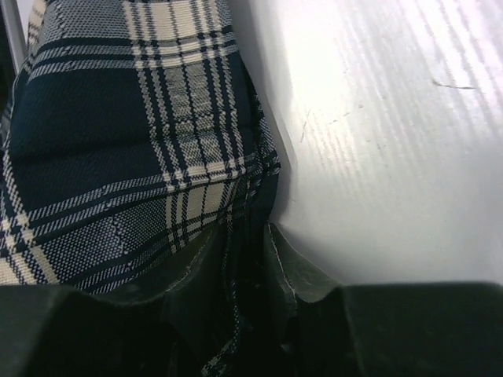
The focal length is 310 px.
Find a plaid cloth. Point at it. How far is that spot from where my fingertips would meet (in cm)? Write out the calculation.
Where the fingertips would meet: at (241, 224), depth ≈ 14.9 cm
Plaid cloth: at (138, 145), depth ≈ 12.8 cm
Forward = object depth - fingertip depth = 12.8 - 14.9 = -2.1 cm
Right of the fingertips ≈ -4.2 cm
Down from the fingertips ≈ -3.5 cm
Distance = √(forward² + right² + down²) = √((-2.1)² + (-4.2)² + (-3.5)²) = 5.9 cm
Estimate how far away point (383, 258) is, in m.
0.12
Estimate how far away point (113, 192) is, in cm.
11.9
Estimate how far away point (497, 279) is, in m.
0.10
